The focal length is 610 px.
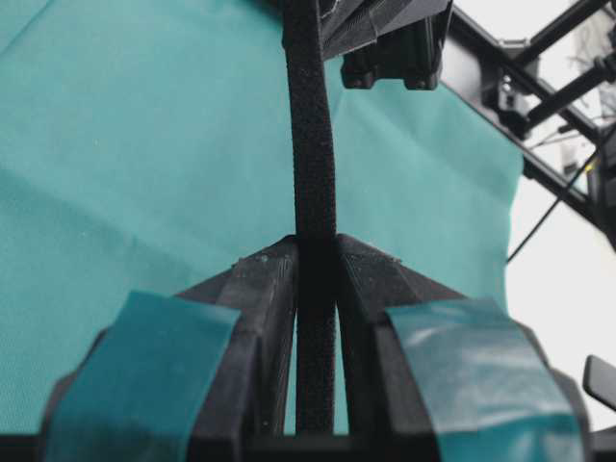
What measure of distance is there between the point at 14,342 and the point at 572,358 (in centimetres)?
53.7

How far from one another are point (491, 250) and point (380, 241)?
157 millimetres

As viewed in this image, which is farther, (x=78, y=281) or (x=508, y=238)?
(x=508, y=238)

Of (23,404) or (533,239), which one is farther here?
(533,239)

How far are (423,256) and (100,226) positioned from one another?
0.982 feet

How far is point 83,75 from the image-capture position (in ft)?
1.457

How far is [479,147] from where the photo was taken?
71.2 centimetres

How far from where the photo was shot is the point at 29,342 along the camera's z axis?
1.112 ft

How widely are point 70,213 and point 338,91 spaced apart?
0.313 metres

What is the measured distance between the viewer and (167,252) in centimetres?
41.6

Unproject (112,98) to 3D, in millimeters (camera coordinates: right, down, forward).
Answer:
(-137, -94, 450)

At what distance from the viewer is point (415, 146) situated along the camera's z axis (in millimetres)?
637

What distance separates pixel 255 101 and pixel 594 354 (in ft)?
1.469

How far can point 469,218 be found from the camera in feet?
2.088

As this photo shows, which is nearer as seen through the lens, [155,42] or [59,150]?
[59,150]

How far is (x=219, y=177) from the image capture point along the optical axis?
47.3 centimetres

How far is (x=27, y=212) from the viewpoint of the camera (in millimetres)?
373

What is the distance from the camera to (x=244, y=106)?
0.525 m

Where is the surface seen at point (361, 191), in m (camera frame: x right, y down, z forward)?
(0.058, -0.033, 0.559)

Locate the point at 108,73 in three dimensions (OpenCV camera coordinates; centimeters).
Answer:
(-14.2, -11.5, 45.8)

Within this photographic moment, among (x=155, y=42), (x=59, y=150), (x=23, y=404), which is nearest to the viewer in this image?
(x=23, y=404)

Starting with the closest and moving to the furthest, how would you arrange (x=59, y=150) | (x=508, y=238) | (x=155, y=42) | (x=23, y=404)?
(x=23, y=404), (x=59, y=150), (x=155, y=42), (x=508, y=238)

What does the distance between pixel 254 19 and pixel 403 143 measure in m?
0.193
